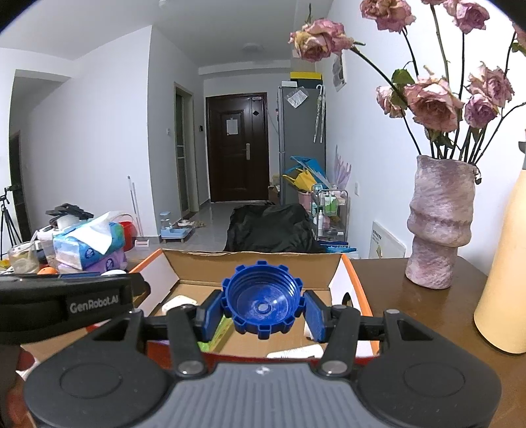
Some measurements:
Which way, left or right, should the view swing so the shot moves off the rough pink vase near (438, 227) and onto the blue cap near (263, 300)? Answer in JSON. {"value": "left"}
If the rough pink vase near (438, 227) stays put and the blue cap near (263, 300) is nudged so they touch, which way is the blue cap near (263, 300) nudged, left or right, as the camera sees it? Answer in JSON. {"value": "right"}
